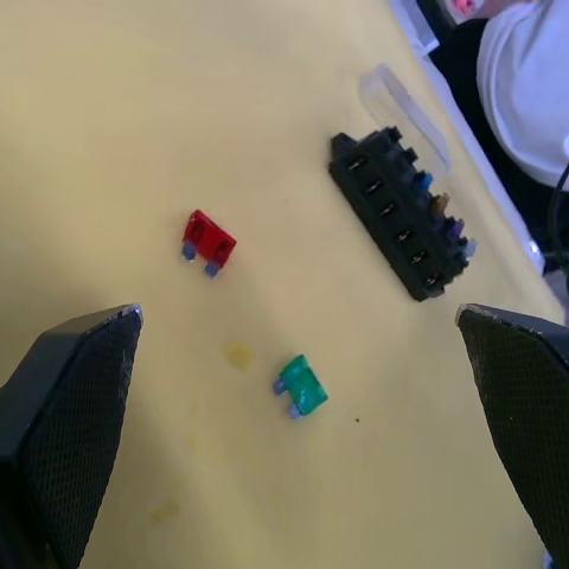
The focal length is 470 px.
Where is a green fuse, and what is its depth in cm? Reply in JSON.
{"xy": [301, 383], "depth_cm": 15.1}
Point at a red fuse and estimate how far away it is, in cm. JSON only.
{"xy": [210, 241], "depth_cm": 14.9}
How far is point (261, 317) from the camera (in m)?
0.159
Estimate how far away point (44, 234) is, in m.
0.117
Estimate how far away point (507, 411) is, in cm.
8.0
